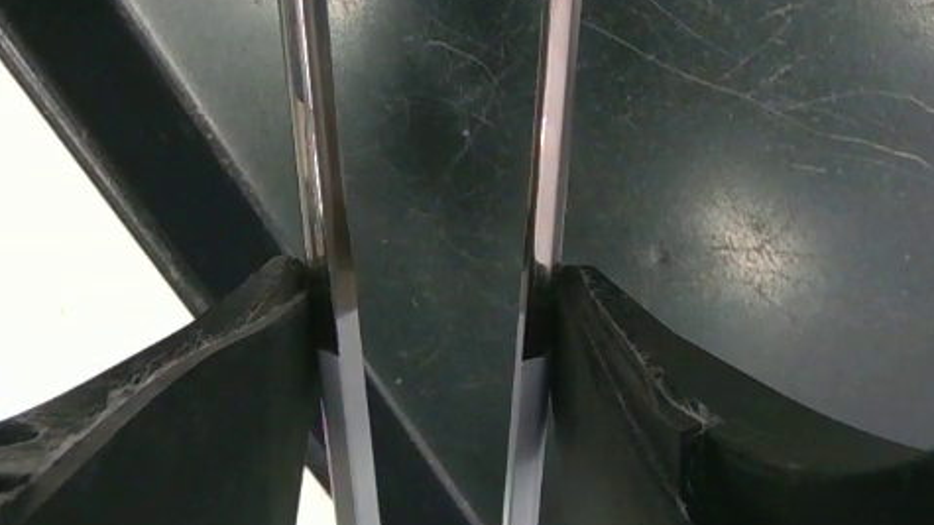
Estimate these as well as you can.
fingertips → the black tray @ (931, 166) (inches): 4.5
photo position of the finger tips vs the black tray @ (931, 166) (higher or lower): lower
